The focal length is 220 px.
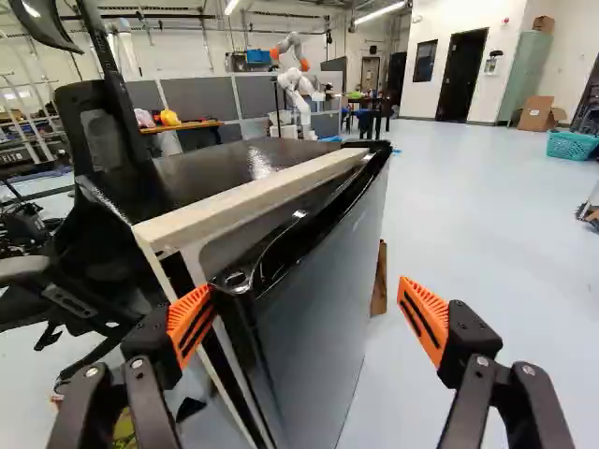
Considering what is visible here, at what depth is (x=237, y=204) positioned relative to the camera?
0.244m

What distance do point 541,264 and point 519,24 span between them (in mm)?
6129

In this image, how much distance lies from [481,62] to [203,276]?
756.0 cm

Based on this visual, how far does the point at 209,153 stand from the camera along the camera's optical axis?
0.477m

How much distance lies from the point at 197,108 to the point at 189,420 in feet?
9.284

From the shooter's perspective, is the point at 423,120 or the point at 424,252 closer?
the point at 424,252

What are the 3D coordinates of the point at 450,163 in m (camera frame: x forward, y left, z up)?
(3.006, -1.924, 0.971)

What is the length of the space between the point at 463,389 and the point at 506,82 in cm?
723.5

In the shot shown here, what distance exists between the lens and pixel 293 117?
9.304 feet

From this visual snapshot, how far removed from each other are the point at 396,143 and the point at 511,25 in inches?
144.19

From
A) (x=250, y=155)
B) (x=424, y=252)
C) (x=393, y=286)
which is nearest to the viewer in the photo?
(x=250, y=155)

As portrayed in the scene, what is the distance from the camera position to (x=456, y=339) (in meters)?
0.113

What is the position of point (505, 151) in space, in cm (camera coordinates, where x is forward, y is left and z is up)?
(340.4, -306.3, 130.3)

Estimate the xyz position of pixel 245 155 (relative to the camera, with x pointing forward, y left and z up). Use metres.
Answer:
(0.444, 0.126, 0.158)

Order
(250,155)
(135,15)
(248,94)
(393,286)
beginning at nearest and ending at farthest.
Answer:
(250,155) → (393,286) → (248,94) → (135,15)

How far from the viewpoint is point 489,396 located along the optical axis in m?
0.089

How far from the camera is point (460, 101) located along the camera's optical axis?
19.018 ft

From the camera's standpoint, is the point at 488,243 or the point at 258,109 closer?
the point at 488,243

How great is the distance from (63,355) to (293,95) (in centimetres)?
272.3

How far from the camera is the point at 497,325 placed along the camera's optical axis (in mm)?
963

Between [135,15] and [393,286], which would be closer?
[393,286]

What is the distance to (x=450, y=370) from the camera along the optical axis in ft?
0.373

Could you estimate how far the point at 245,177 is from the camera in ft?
1.068
